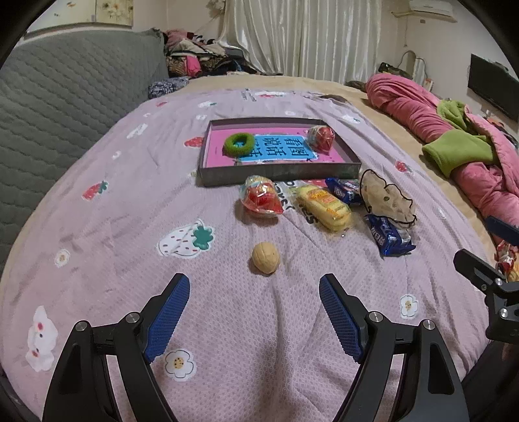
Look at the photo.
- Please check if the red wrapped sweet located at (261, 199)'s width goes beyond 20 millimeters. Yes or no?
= yes
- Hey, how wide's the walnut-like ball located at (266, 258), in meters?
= 0.032
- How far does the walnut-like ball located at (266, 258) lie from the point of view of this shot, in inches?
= 8.2
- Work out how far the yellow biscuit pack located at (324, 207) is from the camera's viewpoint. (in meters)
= 0.250
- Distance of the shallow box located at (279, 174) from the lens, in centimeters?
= 33.9
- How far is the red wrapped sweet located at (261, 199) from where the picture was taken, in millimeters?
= 253
